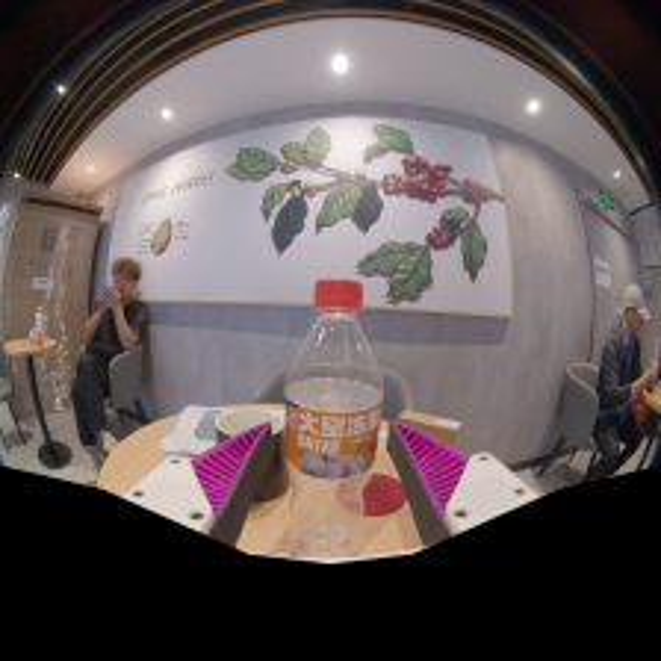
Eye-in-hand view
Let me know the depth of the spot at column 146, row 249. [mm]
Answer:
1496 mm.
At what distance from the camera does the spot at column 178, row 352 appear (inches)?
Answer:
Its depth is about 59.2 in.
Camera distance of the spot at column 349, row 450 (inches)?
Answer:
Around 5.5 in.
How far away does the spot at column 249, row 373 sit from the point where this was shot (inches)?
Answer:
56.3 in.
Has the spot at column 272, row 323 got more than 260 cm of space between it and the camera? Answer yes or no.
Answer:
No
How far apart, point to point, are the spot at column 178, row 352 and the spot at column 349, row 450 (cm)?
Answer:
Just about 170.6 cm.
